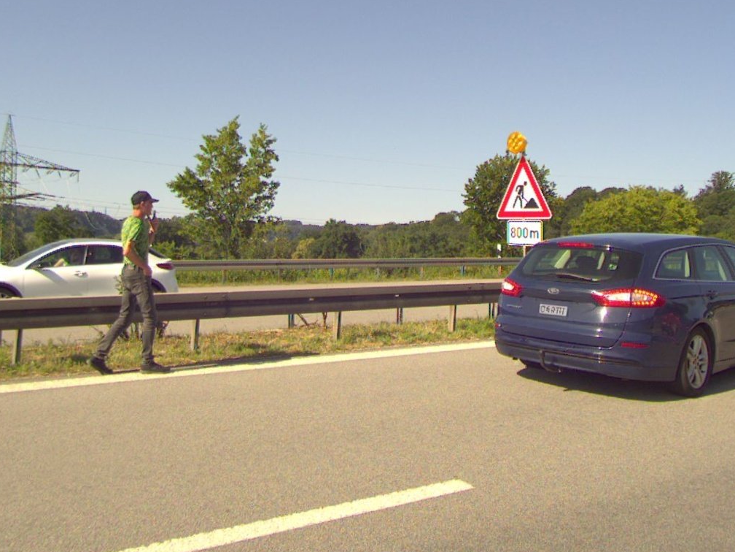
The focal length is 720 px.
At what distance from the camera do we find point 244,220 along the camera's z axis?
30246 mm

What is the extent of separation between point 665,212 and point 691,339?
4459 centimetres

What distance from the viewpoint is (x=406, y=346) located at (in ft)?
29.1

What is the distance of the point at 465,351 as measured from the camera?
8647mm

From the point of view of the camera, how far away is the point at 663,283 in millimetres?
6736

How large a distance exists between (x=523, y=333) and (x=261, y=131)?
77.6 ft

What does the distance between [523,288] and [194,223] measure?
81.2ft

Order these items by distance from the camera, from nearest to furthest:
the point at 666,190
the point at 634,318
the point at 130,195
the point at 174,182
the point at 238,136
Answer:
the point at 634,318, the point at 130,195, the point at 174,182, the point at 238,136, the point at 666,190

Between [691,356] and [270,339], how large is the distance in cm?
450

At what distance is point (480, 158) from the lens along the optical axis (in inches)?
1751

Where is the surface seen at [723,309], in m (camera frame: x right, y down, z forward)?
(3.51, 0.30, 7.44)

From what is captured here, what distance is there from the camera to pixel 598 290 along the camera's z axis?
21.7 ft

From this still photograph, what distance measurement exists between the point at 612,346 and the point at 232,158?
2648 centimetres

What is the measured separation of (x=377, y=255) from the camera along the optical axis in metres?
25.8

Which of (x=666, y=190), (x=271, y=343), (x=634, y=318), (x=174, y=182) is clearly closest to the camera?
(x=634, y=318)

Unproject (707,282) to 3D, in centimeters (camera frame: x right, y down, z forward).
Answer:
(332, 4, 733)

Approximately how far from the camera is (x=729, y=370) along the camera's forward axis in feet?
26.3

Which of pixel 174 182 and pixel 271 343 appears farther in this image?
pixel 174 182

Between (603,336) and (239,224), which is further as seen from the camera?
(239,224)

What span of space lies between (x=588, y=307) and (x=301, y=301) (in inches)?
138

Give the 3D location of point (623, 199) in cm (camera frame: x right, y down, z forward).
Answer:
(1784, -519, 5146)

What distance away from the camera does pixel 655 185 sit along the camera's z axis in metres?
50.2

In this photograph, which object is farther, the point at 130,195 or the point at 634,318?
the point at 130,195
